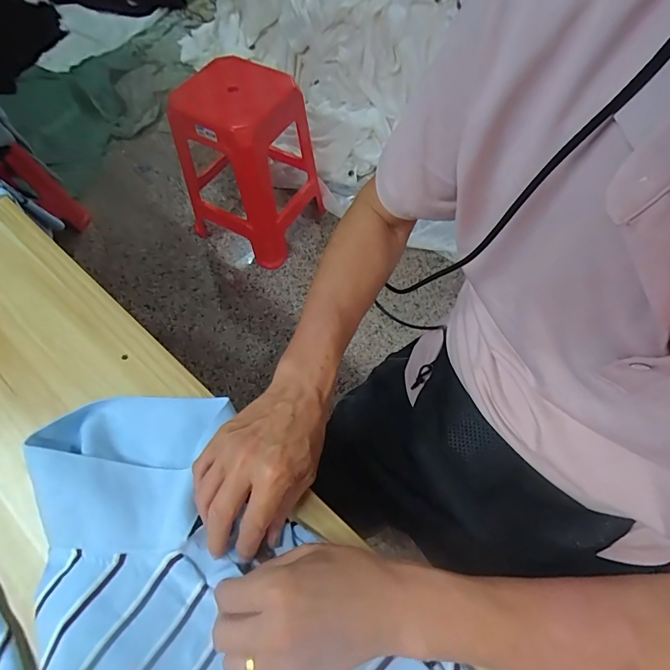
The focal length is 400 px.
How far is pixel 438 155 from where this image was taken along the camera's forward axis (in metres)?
0.31

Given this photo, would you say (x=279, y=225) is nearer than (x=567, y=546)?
No

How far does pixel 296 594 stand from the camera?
0.27 meters

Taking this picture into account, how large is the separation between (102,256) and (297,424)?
1.33m

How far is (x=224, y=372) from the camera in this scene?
46.80 inches

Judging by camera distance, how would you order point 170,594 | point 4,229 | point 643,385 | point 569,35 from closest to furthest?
point 569,35 → point 643,385 → point 170,594 → point 4,229

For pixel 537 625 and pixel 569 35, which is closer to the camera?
pixel 569 35

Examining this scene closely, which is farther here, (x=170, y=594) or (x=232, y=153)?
(x=232, y=153)

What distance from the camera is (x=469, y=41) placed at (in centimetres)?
23.7

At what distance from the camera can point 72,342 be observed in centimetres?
46.1

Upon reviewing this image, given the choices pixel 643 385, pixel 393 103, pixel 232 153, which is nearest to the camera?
pixel 643 385

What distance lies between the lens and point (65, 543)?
337 millimetres

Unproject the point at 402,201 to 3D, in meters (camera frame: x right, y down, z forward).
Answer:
(0.064, -0.126, 0.378)

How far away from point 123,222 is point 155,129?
54.0 centimetres

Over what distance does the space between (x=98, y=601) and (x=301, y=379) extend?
0.24m

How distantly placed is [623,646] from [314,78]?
169.5cm

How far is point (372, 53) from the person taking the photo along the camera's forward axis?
130.3 centimetres

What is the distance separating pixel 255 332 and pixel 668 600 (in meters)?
1.10

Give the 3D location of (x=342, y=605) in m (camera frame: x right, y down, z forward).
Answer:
(0.005, 0.184, 0.272)

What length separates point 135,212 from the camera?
1.48 m

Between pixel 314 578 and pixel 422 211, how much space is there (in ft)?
1.04

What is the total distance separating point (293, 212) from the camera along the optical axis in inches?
49.75

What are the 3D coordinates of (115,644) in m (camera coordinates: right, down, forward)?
(-0.167, 0.235, 0.304)
